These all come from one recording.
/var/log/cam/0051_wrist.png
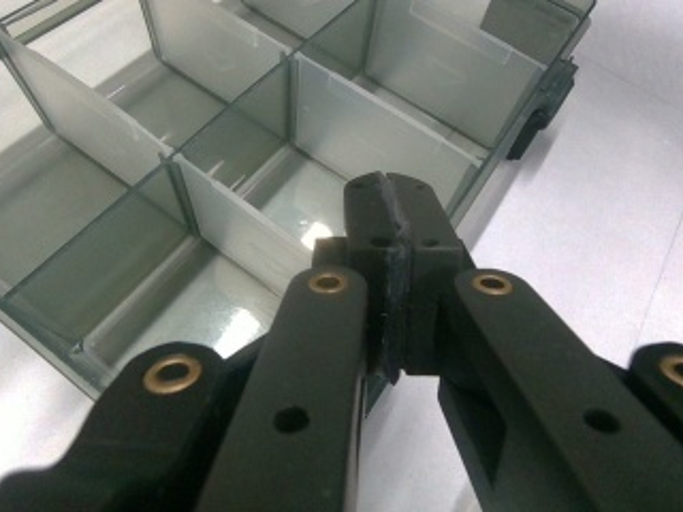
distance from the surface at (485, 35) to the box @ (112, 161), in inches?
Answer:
Close to 4.9 inches.
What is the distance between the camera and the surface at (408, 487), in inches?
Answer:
Depth: 4.9 inches.
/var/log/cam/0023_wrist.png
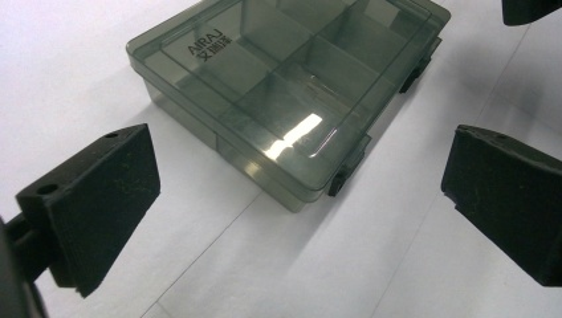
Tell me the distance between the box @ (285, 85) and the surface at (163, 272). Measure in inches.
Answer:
The distance is about 4.8 inches.
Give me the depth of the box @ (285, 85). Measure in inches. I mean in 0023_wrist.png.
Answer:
About 6.7 inches.
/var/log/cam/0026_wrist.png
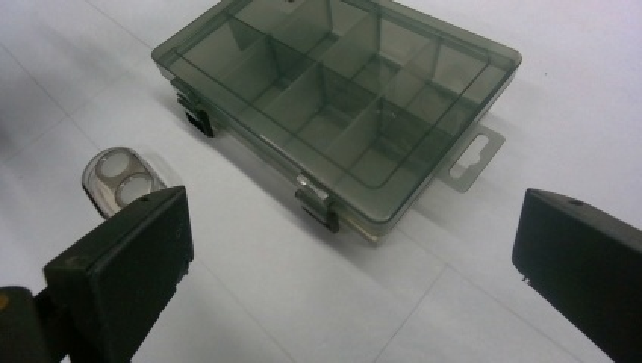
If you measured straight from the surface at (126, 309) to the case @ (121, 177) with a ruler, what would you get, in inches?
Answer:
It's about 7.2 inches.
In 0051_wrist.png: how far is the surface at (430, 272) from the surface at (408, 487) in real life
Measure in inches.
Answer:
About 2.8 inches apart.
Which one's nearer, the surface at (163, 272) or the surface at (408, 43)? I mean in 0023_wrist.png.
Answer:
Closer: the surface at (163, 272)
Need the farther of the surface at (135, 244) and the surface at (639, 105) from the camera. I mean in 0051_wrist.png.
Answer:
It's the surface at (639, 105).
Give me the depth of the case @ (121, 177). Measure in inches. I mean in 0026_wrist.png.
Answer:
About 8.6 inches.
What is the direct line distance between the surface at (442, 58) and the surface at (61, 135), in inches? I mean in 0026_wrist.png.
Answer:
About 11.9 inches, straight-line.
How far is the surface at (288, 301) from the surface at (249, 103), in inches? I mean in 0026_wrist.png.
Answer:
Just about 4.6 inches.
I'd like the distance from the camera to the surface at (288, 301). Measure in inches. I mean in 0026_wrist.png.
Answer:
It's 7.3 inches away.
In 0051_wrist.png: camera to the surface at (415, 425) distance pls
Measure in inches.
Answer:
Depth: 5.2 inches.
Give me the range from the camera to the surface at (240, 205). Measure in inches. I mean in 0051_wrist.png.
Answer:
Estimated at 4.3 inches.
